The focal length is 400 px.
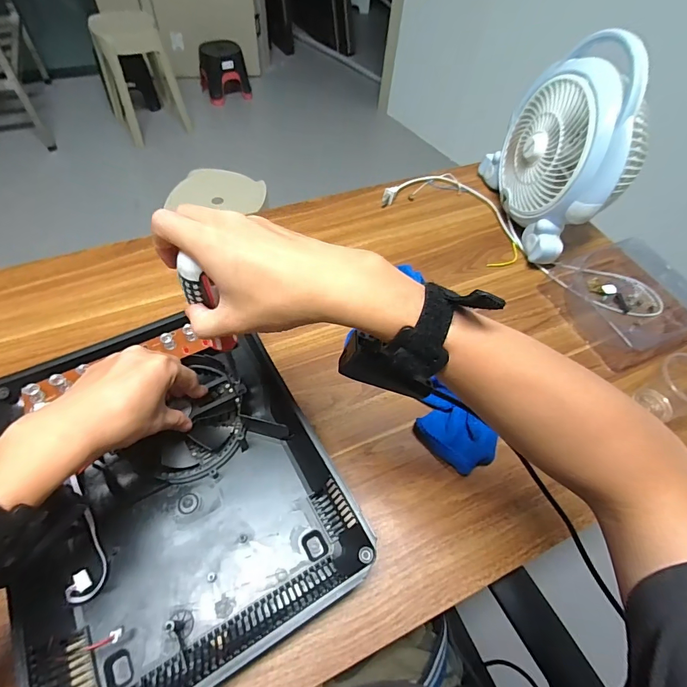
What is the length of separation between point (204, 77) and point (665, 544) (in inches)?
108.01

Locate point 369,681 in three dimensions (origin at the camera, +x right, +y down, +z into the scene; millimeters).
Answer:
(29, 370, 435)

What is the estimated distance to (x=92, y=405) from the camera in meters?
0.29

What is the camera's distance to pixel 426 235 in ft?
2.17

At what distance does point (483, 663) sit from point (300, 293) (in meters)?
0.65

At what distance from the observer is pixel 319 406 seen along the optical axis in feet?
1.55

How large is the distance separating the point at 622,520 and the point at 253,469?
31.4 cm

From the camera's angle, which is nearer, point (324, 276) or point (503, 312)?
point (324, 276)

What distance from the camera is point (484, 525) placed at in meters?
0.41

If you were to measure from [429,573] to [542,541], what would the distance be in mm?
126

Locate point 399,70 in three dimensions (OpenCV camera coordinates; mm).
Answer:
(326, -1598, 2326)

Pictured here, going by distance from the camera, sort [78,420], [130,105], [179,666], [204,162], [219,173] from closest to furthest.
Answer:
[78,420], [179,666], [219,173], [130,105], [204,162]

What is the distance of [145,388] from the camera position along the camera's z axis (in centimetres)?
32.1

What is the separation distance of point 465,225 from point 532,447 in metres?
0.51

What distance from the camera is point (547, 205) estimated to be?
1.973 ft

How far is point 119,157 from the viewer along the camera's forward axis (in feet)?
6.97

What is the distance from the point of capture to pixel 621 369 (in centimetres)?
54.2

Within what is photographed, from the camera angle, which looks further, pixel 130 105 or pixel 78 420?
pixel 130 105

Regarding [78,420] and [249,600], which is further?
[249,600]

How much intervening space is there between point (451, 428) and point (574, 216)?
37.0 centimetres

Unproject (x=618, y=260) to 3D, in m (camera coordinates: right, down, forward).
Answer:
(0.472, -0.143, 0.683)

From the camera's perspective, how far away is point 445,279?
61.2cm

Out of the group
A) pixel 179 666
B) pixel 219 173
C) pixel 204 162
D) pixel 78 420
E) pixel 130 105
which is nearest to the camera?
pixel 78 420
